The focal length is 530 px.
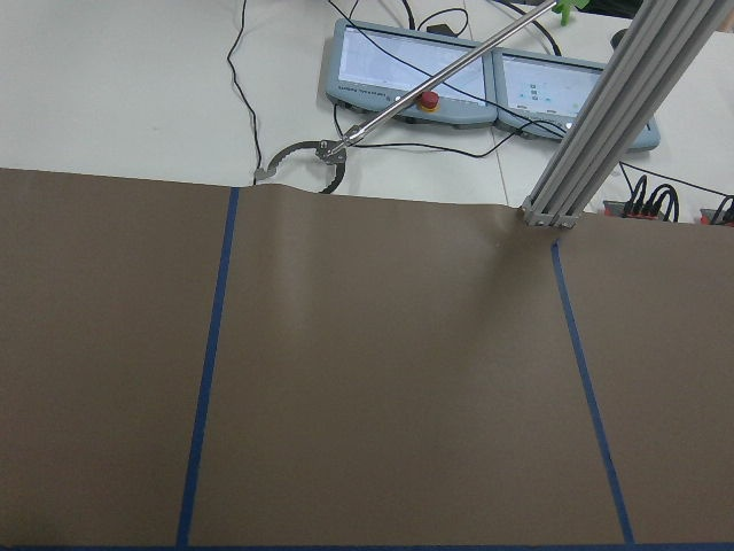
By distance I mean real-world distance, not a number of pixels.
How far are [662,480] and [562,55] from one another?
2.861ft

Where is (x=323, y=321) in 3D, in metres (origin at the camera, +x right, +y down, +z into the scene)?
(-0.047, 0.046, 0.569)

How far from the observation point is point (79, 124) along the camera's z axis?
0.807 meters

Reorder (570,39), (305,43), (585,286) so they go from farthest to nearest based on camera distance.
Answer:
(570,39)
(305,43)
(585,286)

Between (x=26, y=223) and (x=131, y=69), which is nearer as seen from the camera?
(x=26, y=223)

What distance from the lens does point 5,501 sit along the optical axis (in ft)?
1.435

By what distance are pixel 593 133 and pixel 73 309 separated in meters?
0.559

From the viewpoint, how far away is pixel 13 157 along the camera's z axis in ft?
2.480

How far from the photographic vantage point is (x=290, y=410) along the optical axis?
0.513 meters

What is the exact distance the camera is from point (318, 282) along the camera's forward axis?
59.4 cm

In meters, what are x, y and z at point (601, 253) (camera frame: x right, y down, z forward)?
(0.297, -0.032, 0.677)

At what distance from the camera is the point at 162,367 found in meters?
0.518

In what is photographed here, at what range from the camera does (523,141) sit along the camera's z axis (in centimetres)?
92.8

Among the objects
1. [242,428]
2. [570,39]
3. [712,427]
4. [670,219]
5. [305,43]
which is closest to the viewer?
[242,428]

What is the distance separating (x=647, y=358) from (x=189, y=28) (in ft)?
3.009

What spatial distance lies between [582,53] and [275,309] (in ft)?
3.002

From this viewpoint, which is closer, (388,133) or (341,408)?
(341,408)

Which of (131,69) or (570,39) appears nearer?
(131,69)

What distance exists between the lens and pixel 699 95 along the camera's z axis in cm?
108.7

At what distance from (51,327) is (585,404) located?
54.8cm

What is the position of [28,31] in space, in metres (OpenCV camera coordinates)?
(-0.579, -0.421, 0.903)

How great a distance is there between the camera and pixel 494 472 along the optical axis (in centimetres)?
50.8

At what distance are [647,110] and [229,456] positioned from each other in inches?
20.40
